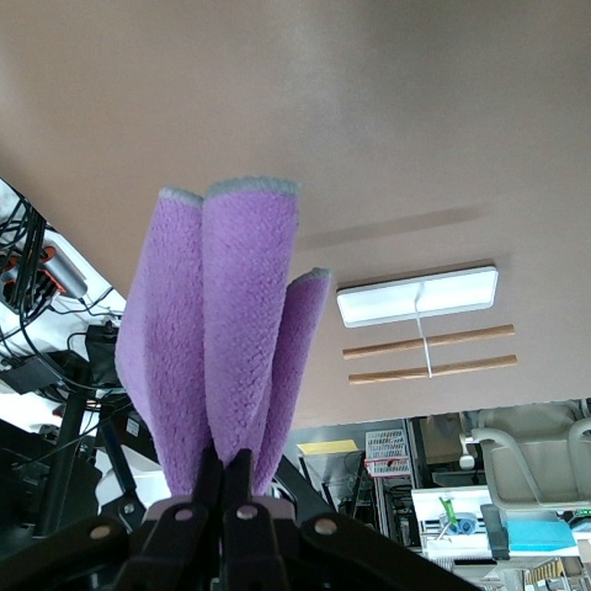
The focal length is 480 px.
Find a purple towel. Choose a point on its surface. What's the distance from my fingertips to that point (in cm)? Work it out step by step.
Where the fingertips would meet: at (229, 470), depth ≈ 16.4 cm
Purple towel: at (160, 339), depth ≈ 16.5 cm
Forward = object depth − fingertip depth = 16.5 − 16.4 = 0.1 cm
Right of the fingertips ≈ -2.4 cm
Down from the fingertips ≈ -4.5 cm
Straight-line distance = √(forward² + right² + down²) = √(0.1² + (-2.4)² + (-4.5)²) = 5.1 cm
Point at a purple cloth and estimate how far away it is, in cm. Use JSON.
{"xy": [308, 292], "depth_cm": 18.2}
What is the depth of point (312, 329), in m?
0.186
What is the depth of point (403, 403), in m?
0.982
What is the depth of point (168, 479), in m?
0.159
